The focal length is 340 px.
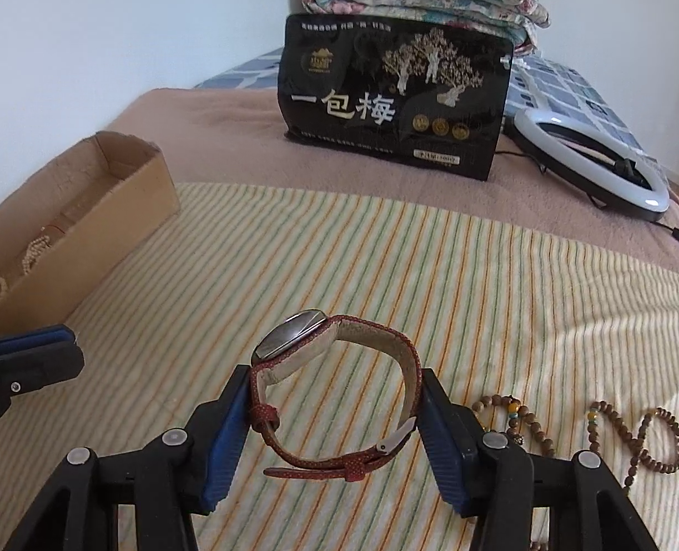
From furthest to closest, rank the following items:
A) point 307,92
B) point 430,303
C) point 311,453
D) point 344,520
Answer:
point 307,92 > point 430,303 > point 311,453 > point 344,520

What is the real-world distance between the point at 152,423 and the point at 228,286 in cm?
10.8

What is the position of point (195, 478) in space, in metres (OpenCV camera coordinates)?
(-0.033, 0.046, 0.063)

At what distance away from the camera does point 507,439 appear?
74mm

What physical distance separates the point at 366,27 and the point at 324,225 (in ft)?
0.692

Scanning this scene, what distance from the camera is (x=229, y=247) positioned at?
258 mm

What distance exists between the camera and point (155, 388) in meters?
0.179

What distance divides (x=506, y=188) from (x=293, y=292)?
24.1cm

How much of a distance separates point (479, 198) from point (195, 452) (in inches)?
12.14

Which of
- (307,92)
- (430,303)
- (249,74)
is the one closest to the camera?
(430,303)

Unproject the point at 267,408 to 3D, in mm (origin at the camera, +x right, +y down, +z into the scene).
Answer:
(-23, 44, 104)

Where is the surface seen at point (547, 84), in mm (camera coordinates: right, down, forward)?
(581, -535, 710)

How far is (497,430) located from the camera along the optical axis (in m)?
0.159

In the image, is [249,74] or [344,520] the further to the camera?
[249,74]

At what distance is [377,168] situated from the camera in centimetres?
33.2

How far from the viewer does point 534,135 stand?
336 mm

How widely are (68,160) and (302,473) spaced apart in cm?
40.8

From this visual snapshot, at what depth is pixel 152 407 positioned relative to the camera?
17.1 cm

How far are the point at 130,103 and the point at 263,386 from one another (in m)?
0.670

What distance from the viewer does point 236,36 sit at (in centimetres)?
70.7

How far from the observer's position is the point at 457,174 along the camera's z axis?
330mm

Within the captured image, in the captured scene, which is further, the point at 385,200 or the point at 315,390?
the point at 385,200

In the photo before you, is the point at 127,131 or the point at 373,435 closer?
the point at 373,435
